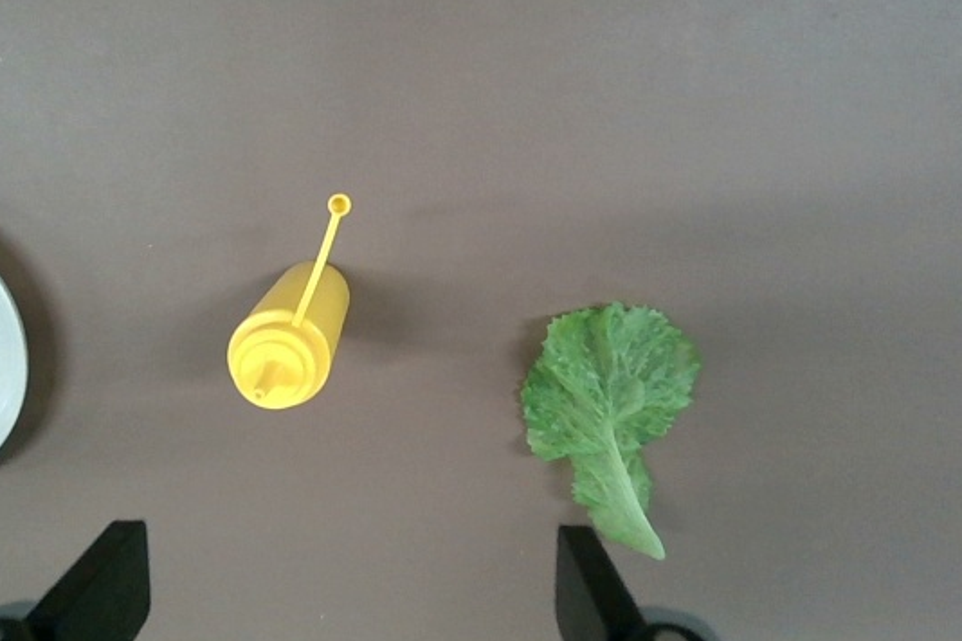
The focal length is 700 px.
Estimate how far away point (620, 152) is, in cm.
44.3
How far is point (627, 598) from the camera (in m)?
0.119
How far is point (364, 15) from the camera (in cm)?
42.3
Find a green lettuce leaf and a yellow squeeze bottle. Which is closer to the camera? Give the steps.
Green lettuce leaf: at (609, 382), depth: about 45.4 cm
Yellow squeeze bottle: at (281, 348), depth: about 30.9 cm
Compare the depths: 30.9 < 45.4
Answer: yellow squeeze bottle
